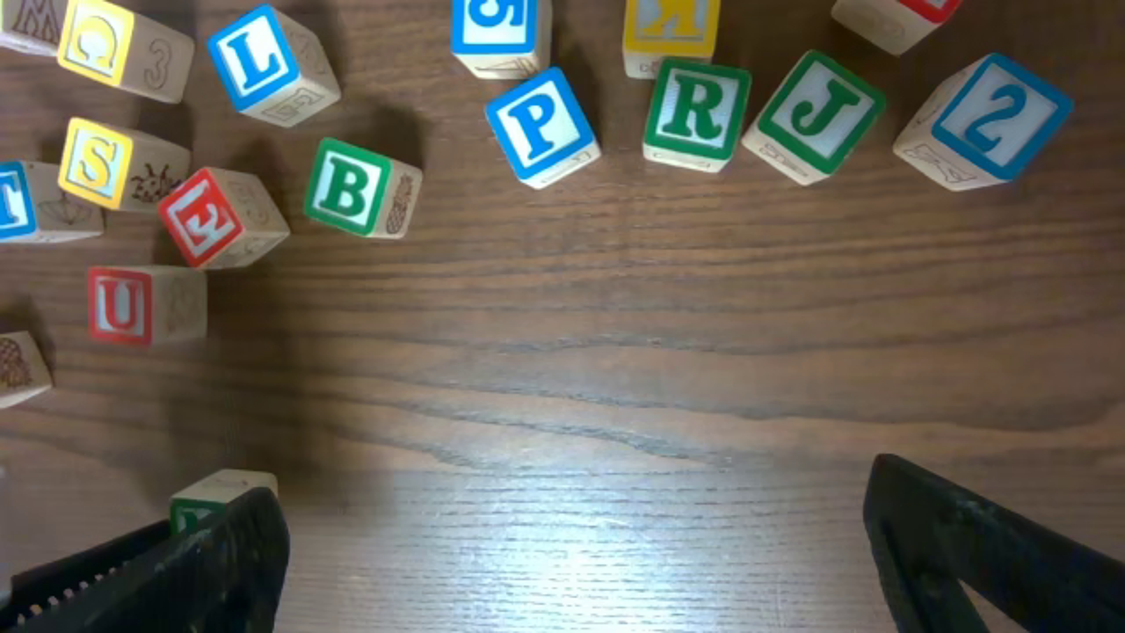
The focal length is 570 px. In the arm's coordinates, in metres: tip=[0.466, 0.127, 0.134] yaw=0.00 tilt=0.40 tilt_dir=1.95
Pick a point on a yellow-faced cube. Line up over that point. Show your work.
Yellow-faced cube: pixel (123, 167)
Spot straight below the gripper: (612, 380)
Offset right in the picture ≈ -0.191 m
Offset up in the picture ≈ 0.084 m
Picture right, in the arm's axes = (cos(yaw), sin(yaw)) = (cos(0.00), sin(0.00)) = (1.000, 0.000)
Picture up, in the arm's axes = (-sin(yaw), cos(yaw)) = (0.000, 1.000)
Move = offset right · picture right + offset up · picture up = -0.191 · (1.000, 0.000) + 0.084 · (0.000, 1.000) = (-0.191, 0.084) m
New position = tip + move = (0.466, 0.127) + (-0.191, 0.084) = (0.275, 0.211) m
Distance to move = √((-0.191)² + 0.084²) = 0.209 m
Already lined up (within 0.02 m)? 0.209 ≥ 0.02, so no
